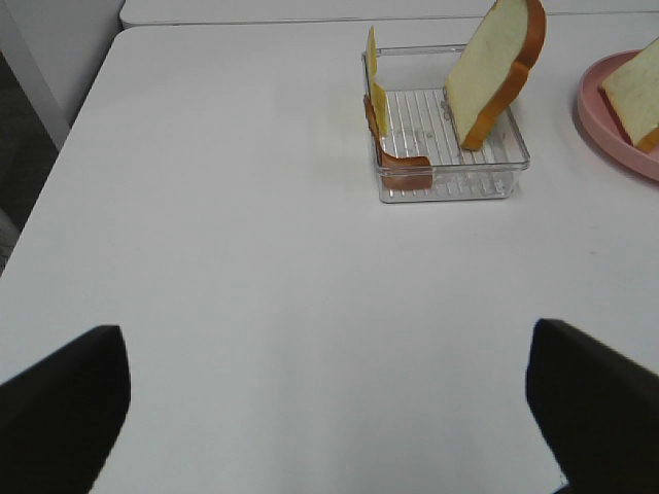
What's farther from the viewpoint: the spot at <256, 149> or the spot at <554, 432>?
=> It's the spot at <256, 149>.
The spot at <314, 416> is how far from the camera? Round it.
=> I'd estimate 35 centimetres.
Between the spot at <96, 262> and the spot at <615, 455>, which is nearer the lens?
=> The spot at <615, 455>, by the look of it.
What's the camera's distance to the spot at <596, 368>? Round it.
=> 10 centimetres.
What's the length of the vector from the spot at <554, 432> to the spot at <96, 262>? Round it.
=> It comes to 41 centimetres.
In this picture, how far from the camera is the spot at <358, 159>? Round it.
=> I'd estimate 52 centimetres.
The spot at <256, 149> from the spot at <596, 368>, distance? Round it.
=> ~47 centimetres
